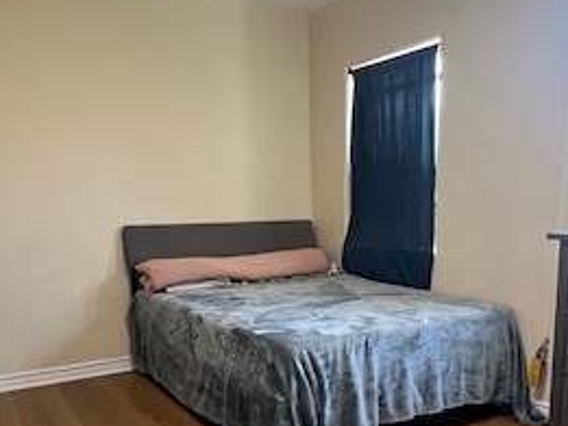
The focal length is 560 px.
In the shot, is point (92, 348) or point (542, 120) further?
point (92, 348)

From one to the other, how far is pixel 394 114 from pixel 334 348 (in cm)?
170

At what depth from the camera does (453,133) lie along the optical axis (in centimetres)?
290

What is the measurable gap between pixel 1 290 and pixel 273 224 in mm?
1639

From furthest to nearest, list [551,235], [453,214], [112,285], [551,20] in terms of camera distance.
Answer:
[112,285] > [453,214] > [551,20] > [551,235]

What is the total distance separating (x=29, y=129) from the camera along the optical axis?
323 cm

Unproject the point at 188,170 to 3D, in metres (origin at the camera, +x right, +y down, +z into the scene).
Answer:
(-0.55, -0.22, 3.64)

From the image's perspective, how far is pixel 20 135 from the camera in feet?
10.5

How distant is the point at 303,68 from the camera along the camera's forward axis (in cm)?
405

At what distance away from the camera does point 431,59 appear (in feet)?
10.0

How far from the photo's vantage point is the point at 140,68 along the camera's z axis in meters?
3.51

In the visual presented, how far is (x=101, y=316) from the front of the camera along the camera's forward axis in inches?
134

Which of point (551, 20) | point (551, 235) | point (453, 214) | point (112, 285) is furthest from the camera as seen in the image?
point (112, 285)

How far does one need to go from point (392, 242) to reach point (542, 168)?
1038 millimetres

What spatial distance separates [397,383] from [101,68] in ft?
7.80

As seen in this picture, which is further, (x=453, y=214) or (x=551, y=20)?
(x=453, y=214)

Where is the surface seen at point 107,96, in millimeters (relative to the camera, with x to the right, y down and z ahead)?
(-939, -593, 3417)

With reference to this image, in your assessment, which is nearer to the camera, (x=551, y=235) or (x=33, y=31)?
(x=551, y=235)

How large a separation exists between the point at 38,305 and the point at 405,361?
6.90ft

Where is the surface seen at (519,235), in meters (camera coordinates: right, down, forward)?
(1.09, 0.11, 2.51)

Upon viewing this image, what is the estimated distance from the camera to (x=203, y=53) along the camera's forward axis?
12.1 ft

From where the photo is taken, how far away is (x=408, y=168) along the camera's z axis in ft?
10.5

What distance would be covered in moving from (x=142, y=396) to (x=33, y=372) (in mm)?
682
